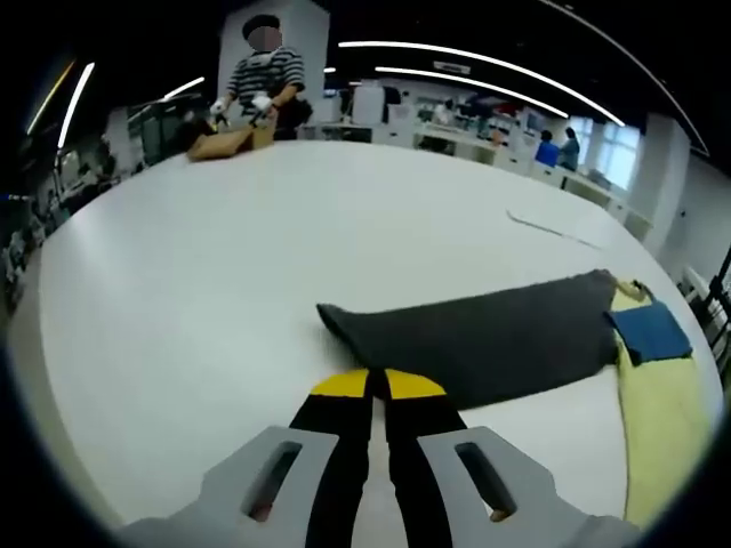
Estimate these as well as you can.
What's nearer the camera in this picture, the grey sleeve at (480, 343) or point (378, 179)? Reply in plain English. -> It's the grey sleeve at (480, 343).
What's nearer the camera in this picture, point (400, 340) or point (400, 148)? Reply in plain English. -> It's point (400, 340).
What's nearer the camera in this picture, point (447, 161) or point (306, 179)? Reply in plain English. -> It's point (306, 179).
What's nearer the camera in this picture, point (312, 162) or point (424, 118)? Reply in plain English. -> It's point (312, 162).
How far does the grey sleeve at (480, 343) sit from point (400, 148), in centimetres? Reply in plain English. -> Around 90.2cm.
